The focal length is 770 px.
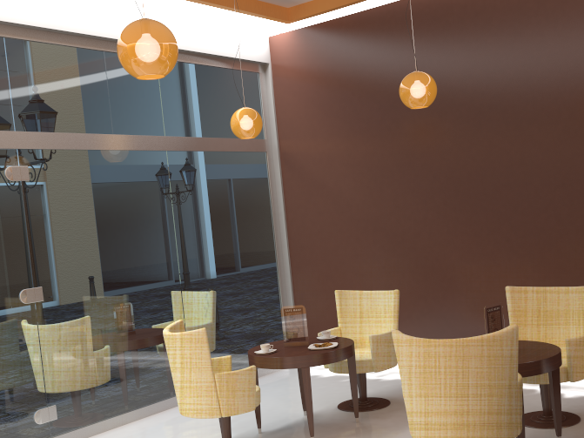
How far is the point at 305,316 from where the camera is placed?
6289 millimetres

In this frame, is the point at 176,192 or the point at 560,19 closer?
the point at 560,19

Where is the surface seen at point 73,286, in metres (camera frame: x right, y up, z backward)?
(-1.88, -0.58, -6.70)

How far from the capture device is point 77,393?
6641 mm

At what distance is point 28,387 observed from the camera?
247 inches

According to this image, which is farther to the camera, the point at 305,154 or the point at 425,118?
the point at 305,154

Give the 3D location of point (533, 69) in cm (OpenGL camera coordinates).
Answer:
(216, 134, -691)

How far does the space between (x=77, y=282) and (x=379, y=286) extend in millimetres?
3165

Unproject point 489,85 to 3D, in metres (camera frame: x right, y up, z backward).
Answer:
(1.85, 1.25, -7.25)

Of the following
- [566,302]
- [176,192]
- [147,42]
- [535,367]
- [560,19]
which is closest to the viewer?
[147,42]

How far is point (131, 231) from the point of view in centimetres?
726

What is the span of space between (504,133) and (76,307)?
13.7 ft

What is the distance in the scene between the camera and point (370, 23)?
8.10 metres

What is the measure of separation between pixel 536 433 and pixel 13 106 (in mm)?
4822

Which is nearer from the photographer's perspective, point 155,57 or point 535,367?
point 155,57

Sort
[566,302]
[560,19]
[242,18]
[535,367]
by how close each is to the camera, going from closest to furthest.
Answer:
[535,367]
[566,302]
[560,19]
[242,18]

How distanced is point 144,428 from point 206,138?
3.04 meters

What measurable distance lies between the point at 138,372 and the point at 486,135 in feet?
13.0

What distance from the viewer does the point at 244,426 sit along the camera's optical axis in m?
6.53

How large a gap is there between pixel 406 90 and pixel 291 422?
2909mm

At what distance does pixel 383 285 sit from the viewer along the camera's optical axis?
819 centimetres

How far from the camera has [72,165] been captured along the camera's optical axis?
6806 millimetres

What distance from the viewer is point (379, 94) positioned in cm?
808
